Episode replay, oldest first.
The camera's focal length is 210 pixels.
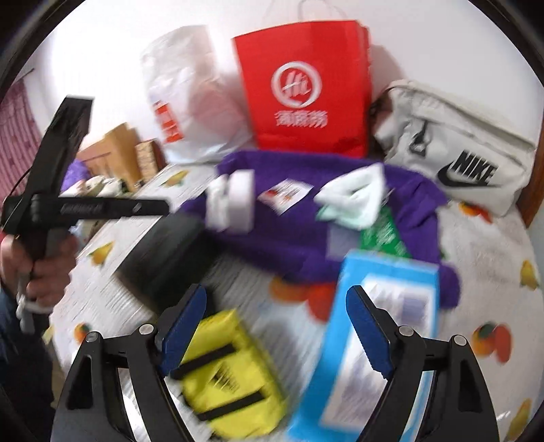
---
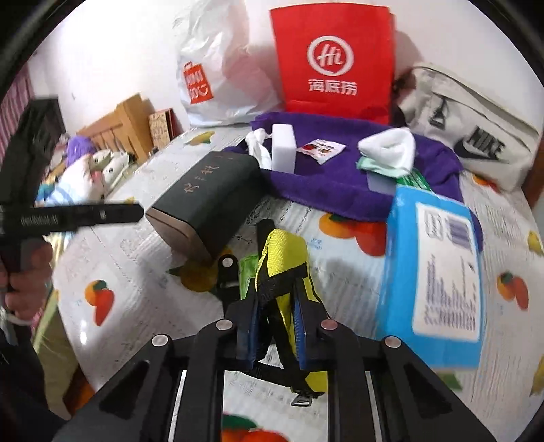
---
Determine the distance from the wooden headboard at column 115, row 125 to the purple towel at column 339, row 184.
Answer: 121.0 centimeters.
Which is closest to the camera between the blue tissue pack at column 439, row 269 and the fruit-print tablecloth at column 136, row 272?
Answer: The blue tissue pack.
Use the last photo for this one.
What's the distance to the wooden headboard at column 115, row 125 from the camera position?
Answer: 77.3 centimeters.
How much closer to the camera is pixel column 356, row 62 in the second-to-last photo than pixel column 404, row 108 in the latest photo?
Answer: 7.8 centimeters.
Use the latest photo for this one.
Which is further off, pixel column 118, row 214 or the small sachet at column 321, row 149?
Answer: The small sachet at column 321, row 149.
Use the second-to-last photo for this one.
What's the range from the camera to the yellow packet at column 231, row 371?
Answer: 13.8 centimeters.
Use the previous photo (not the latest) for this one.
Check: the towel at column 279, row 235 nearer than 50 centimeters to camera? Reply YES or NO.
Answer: YES.
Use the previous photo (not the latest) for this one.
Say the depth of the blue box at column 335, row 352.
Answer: 12.1 centimeters.
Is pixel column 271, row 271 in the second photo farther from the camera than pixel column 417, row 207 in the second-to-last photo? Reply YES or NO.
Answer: NO.
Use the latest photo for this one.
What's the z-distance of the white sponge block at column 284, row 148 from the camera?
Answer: 24.8 centimeters.
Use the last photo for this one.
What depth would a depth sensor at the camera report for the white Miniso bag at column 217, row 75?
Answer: 31.9 centimeters.
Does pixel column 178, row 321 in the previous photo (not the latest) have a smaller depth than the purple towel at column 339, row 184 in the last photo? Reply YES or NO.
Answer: YES.
